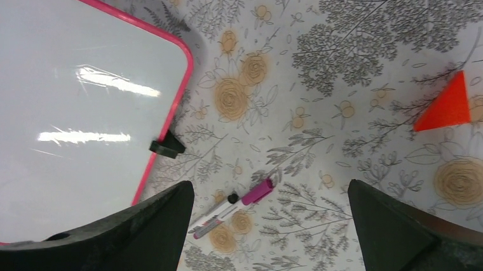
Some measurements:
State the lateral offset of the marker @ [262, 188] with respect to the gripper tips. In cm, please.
0.9 centimeters to the left.

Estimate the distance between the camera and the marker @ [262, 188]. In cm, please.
~28.4 centimeters.

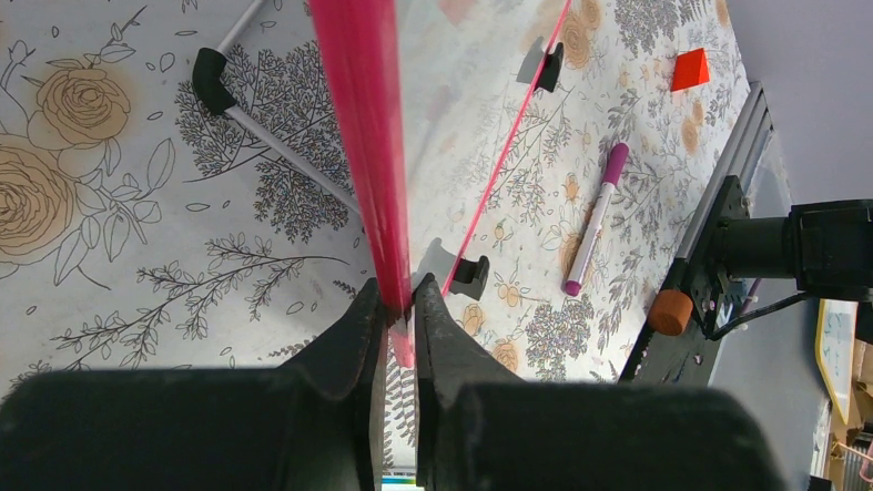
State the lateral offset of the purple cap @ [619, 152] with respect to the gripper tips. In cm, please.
17.6 centimeters to the right.

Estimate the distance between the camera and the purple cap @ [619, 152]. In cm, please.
~38.5 centimeters.

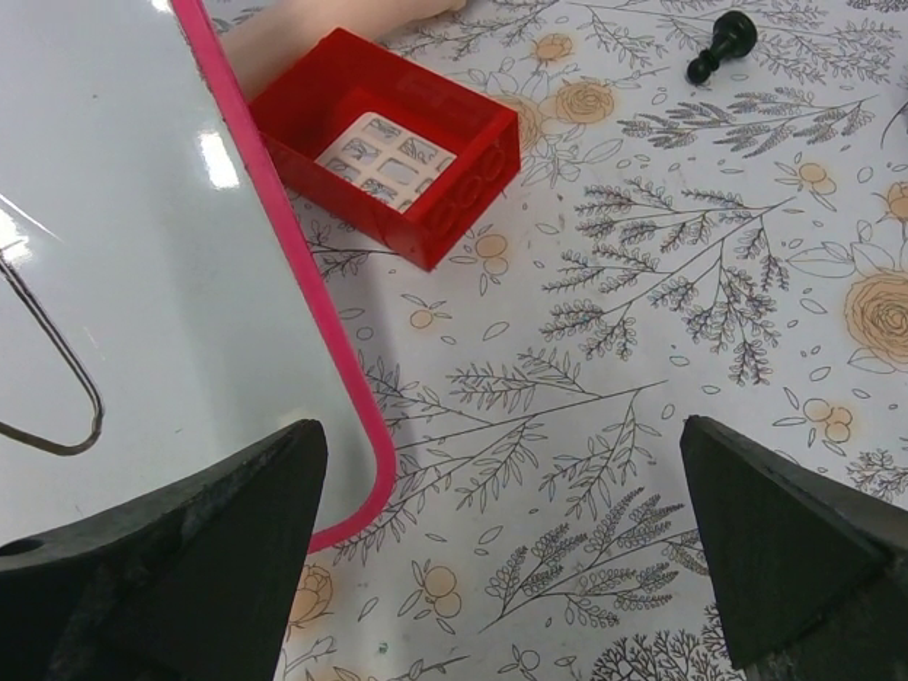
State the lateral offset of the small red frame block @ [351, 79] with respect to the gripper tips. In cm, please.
6.9 centimeters to the left.

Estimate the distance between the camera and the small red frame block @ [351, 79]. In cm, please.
~28.3 centimeters.

